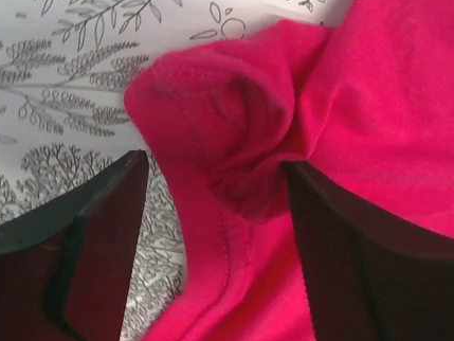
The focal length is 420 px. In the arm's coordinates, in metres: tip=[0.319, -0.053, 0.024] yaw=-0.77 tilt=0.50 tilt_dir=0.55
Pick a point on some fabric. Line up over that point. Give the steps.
Fabric: pixel (423, 103)
Spot straight below the gripper: (211, 155)
Gap right in the image ≈ 0.075 m
Gap up in the image ≈ 0.020 m
Image right, in the arm's axes = (cos(yaw), sin(yaw)) = (cos(-0.77), sin(-0.77)) = (0.718, -0.696)
Image up, in the arm's axes = (-sin(yaw), cos(yaw)) = (0.696, 0.718)
Move = gap right · image right + gap up · image up = 0.075 · (0.718, -0.696) + 0.020 · (0.696, 0.718) = (0.068, -0.038) m
New position = tip + move = (0.319, -0.053) + (0.068, -0.038) = (0.387, -0.091) m
Length of the move = √(0.068² + (-0.038)²) = 0.078 m
Already lined up (within 0.02 m)? 0.078 ≥ 0.02, so no
